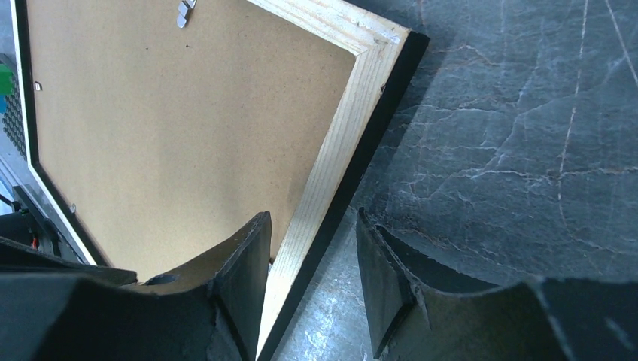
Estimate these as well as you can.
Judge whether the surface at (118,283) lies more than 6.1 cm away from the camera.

yes

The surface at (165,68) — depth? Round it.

Roughly 21 cm.

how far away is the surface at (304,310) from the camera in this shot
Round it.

19 cm from the camera.

